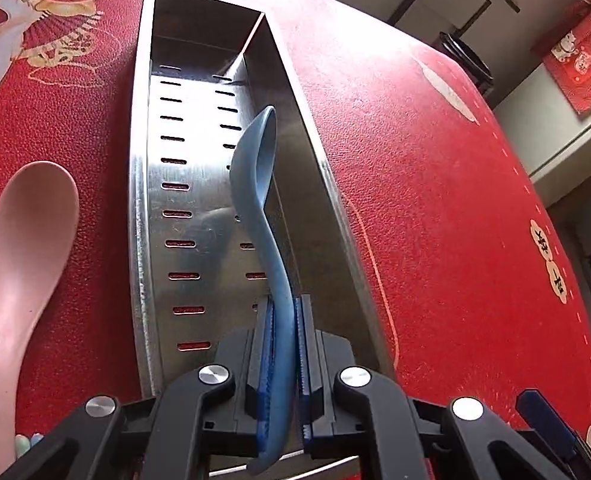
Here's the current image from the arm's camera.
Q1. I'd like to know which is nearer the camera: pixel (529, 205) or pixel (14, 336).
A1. pixel (14, 336)

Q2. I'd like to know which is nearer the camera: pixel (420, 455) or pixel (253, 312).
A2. pixel (420, 455)

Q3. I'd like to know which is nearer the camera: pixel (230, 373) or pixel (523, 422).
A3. pixel (230, 373)

